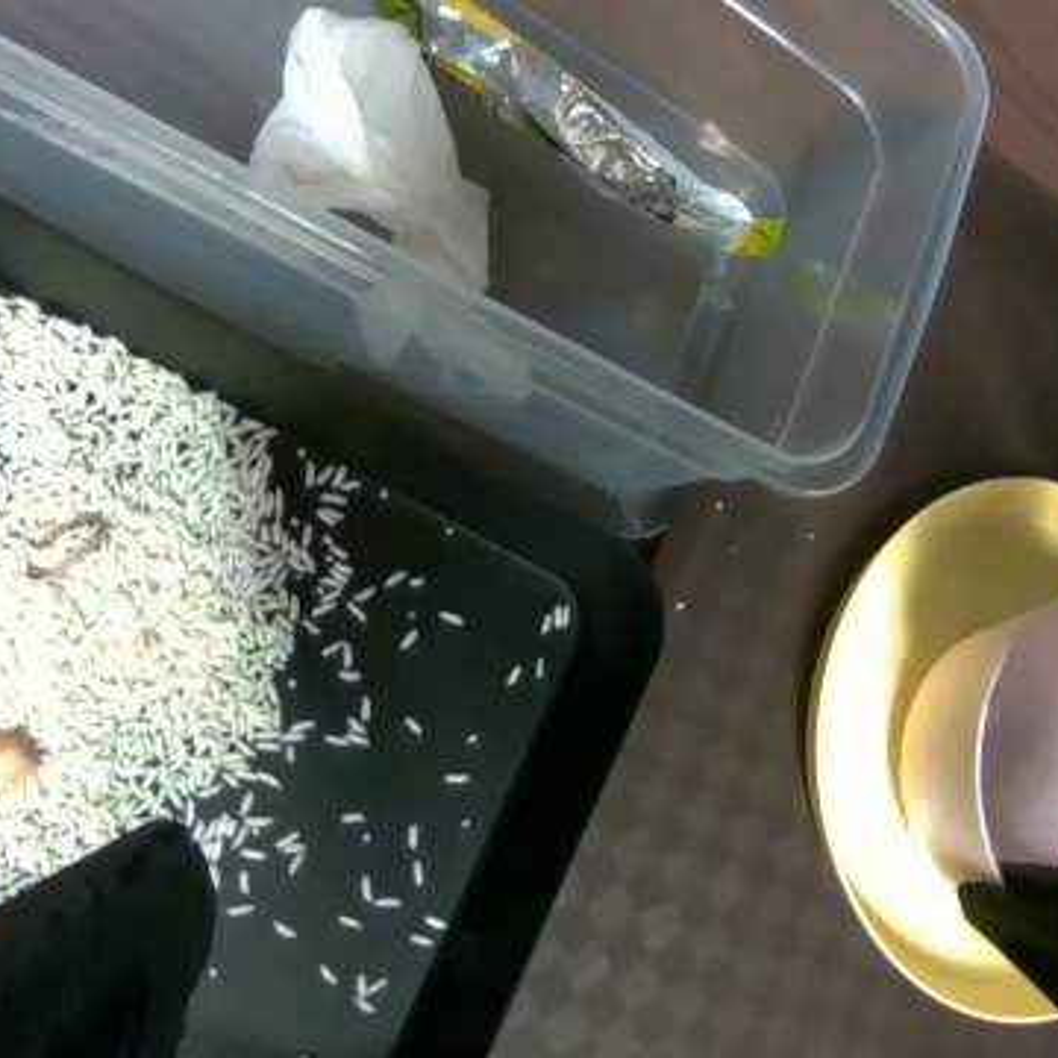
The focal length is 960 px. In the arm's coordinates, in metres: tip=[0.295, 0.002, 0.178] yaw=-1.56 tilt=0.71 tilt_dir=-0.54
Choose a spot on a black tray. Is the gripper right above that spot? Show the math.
Black tray: pixel (504, 556)
Going straight down, the gripper lands at: (352, 732)
Gap right in the image ≈ 0.042 m
Gap up in the image ≈ 0.051 m
Image right, in the arm's axes = (cos(yaw), sin(yaw)) = (cos(-1.56), sin(-1.56)) = (0.011, -1.000)
Image up, in the arm's axes = (-sin(yaw), cos(yaw)) = (1.000, 0.011)
Move = gap right × image right + gap up × image up = 0.042 × (0.011, -1.000) + 0.051 × (1.000, 0.011) = (0.051, -0.041) m
New position = tip + move = (0.295, 0.002) + (0.051, -0.041) = (0.346, -0.039) m
Distance to move = √(0.051² + (-0.041)²) = 0.065 m
Lined up (within 0.02 m)? 0.065 ≥ 0.02, so no
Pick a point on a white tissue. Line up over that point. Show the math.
White tissue: pixel (354, 145)
Going straight down, the gripper lands at: (352, 732)
Gap right in the image ≈ -0.011 m
Gap up in the image ≈ 0.153 m
Image right, in the arm's axes = (cos(yaw), sin(yaw)) = (cos(-1.56), sin(-1.56)) = (0.011, -1.000)
Image up, in the arm's axes = (-sin(yaw), cos(yaw)) = (1.000, 0.011)
Move = gap right × image right + gap up × image up = -0.011 × (0.011, -1.000) + 0.153 × (1.000, 0.011) = (0.153, 0.013) m
New position = tip + move = (0.295, 0.002) + (0.153, 0.013) = (0.448, 0.015) m
Distance to move = √(0.153² + 0.013²) = 0.154 m
Lined up to begin with (within 0.02 m)? 0.154 ≥ 0.02, so no
